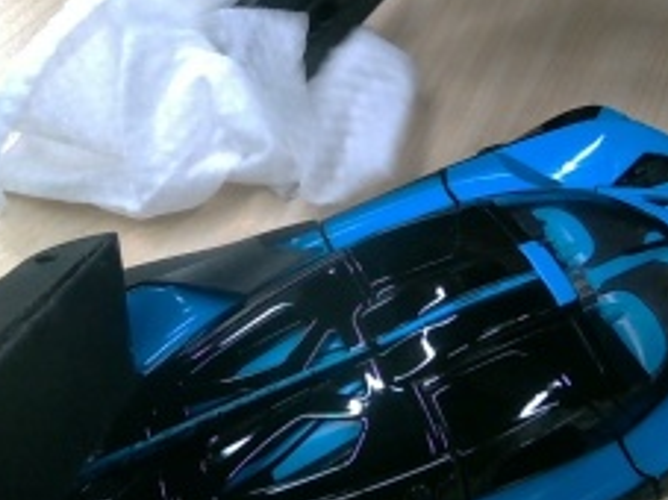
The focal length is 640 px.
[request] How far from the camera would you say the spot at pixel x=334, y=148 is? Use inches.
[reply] Close to 5.5 in.
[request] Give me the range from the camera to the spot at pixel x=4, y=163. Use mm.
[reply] Approximately 138 mm.
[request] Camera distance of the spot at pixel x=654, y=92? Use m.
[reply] About 0.161 m.
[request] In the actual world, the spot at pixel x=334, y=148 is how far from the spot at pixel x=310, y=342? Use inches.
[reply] Approximately 2.4 in.
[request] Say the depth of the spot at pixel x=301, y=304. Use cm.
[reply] I'd say 9.7 cm.
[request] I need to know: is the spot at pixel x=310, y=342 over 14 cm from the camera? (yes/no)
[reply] no
